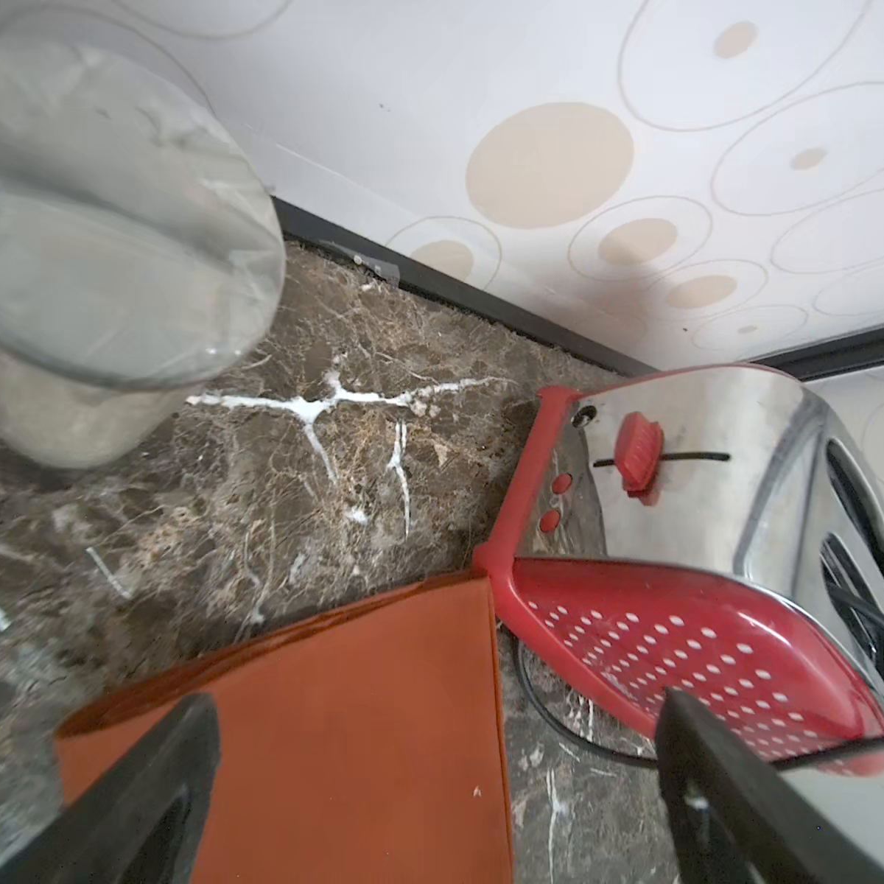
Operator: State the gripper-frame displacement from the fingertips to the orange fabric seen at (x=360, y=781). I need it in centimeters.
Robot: 4.1 cm to the left, then 19.1 cm down, then 10.1 cm forward
